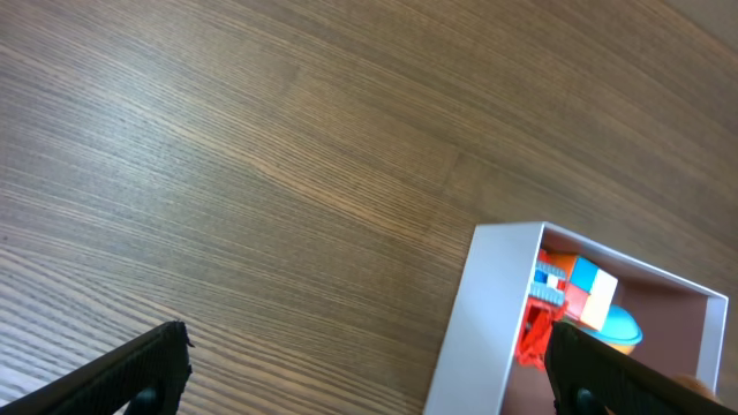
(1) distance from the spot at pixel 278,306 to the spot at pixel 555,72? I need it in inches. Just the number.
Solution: 14.1
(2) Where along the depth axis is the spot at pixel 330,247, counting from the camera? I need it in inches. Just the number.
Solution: 12.4
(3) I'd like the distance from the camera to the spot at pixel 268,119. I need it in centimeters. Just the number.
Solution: 31.2
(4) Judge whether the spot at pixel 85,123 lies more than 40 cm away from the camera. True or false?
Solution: false
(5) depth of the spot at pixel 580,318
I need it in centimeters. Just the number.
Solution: 31.3
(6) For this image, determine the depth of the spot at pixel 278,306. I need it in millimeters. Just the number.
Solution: 302
